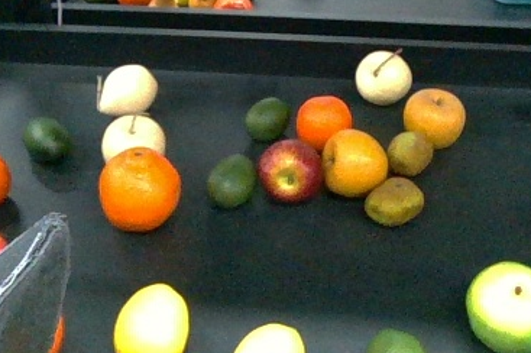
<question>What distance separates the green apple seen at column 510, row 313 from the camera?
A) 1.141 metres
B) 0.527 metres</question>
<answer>B) 0.527 metres</answer>
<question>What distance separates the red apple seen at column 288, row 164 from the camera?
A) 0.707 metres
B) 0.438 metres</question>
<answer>A) 0.707 metres</answer>
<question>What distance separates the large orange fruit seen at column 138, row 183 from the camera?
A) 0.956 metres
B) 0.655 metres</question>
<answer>B) 0.655 metres</answer>
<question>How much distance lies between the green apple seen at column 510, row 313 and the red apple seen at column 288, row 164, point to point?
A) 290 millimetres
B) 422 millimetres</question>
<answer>A) 290 millimetres</answer>
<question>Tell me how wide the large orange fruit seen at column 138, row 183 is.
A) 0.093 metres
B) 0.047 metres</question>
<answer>A) 0.093 metres</answer>
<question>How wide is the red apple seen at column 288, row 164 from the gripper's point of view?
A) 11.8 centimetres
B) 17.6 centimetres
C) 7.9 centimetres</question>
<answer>C) 7.9 centimetres</answer>
